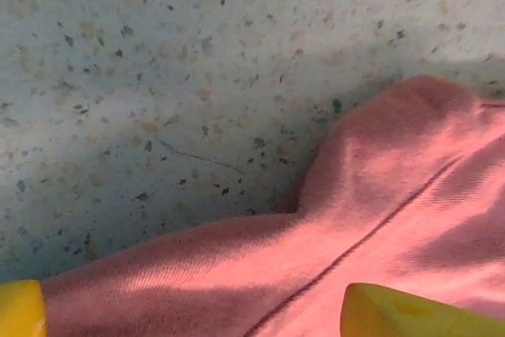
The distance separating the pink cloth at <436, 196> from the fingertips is nine centimetres.
